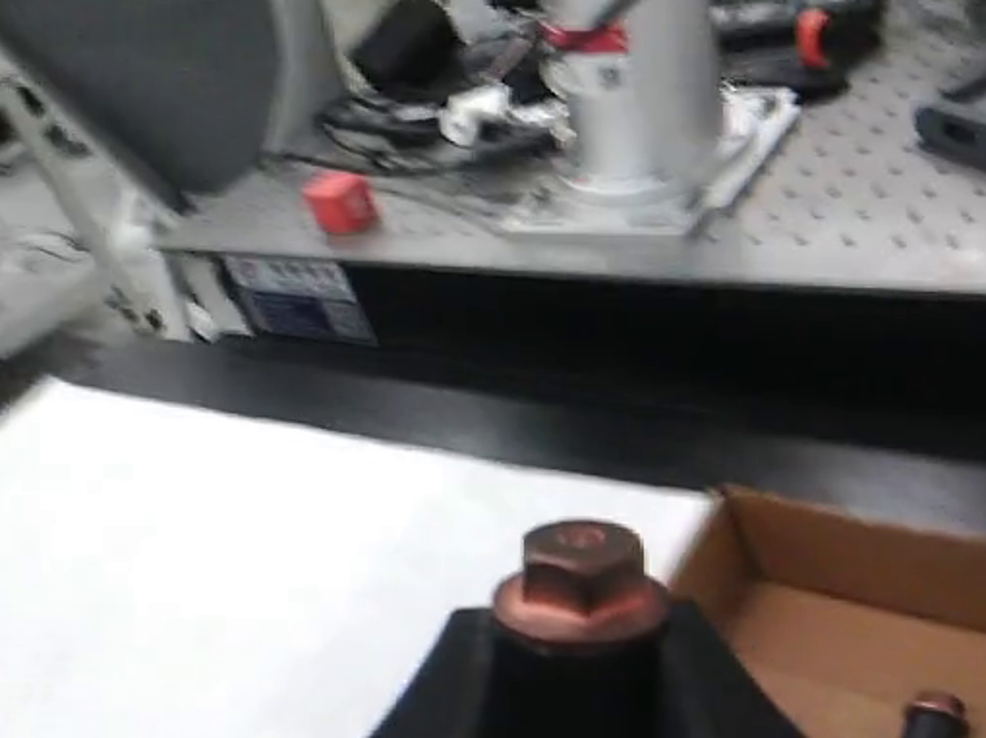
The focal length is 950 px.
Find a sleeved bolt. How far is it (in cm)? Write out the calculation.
Pixel: (577, 568)
Edges: (505, 723), (650, 723)
Span in the image = 650 - 505 = 145 px
True span ≈ 1.6 cm
Distance from the camera = focal length · true span / span in the image = 950 · 1.6 / 145 = 10.5 cm
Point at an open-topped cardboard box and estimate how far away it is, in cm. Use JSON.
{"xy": [915, 561], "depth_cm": 35.2}
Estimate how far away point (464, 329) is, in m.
0.590
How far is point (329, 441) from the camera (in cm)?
53.9
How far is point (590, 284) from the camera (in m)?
0.526
